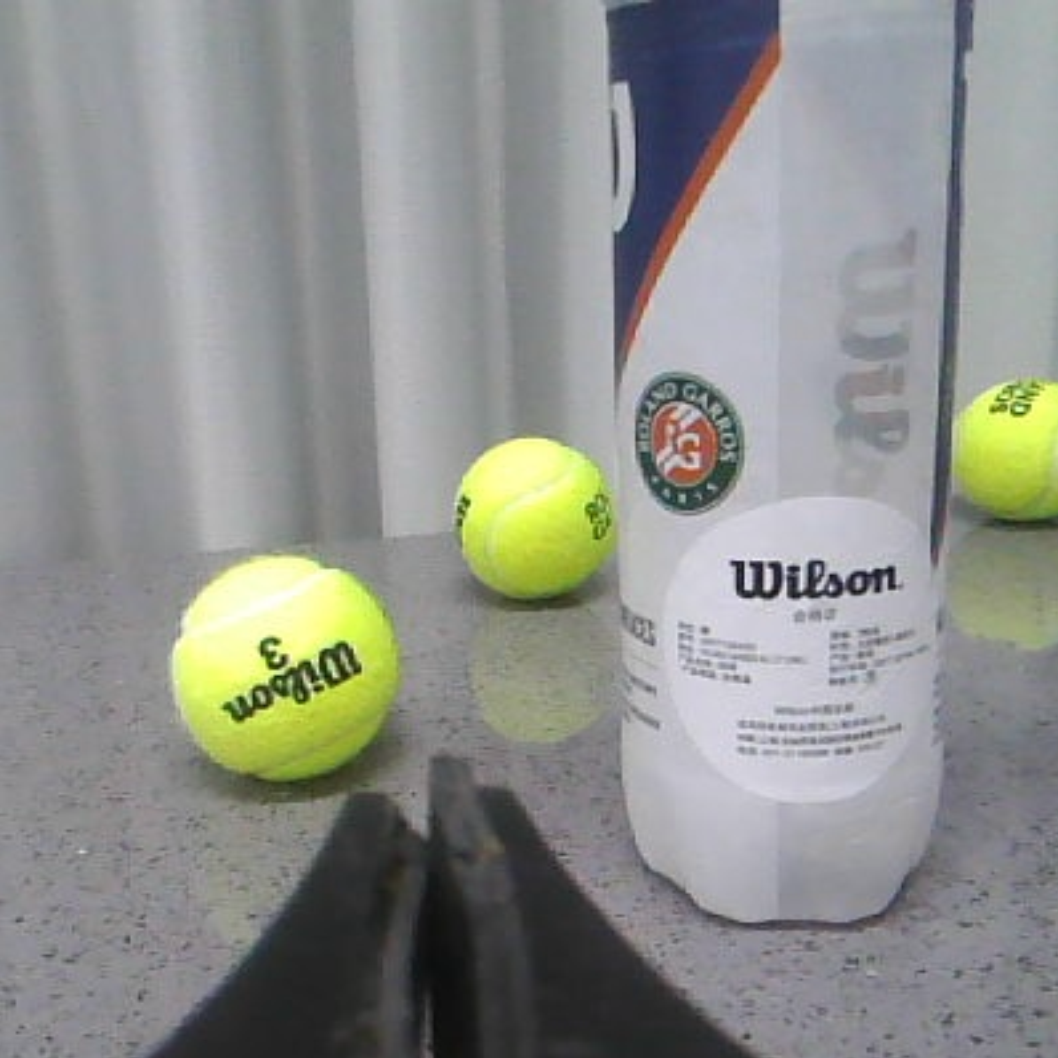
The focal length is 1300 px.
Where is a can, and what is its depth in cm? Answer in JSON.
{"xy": [785, 453], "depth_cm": 26.8}
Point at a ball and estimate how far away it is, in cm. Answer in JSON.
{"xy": [283, 668], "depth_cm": 36.7}
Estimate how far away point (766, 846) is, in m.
0.295
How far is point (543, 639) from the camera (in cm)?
50.6
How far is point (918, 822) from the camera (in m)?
0.301
